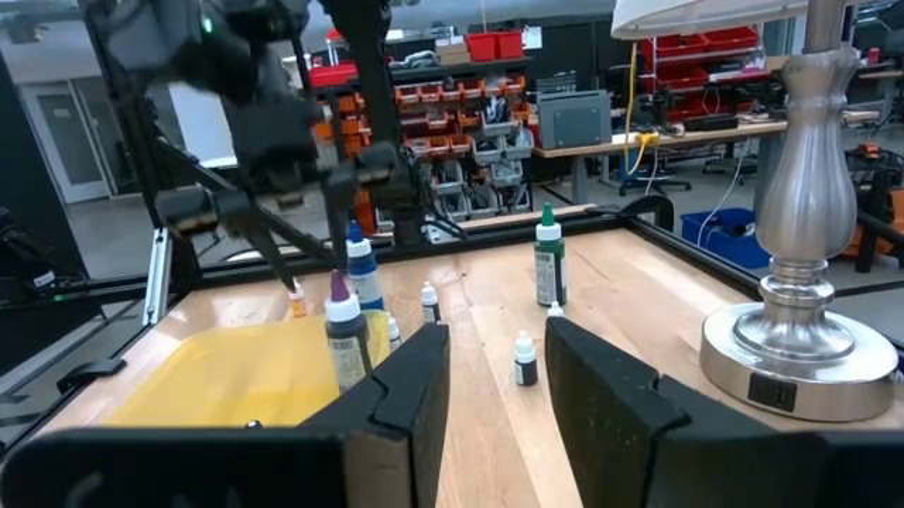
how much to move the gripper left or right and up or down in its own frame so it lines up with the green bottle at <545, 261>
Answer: right by 9.1 cm, then down by 13.0 cm
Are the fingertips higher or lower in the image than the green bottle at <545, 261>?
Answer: lower
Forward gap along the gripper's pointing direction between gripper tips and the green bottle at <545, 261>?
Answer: ~38.3 cm
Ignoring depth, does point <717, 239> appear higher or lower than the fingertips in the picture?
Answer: higher
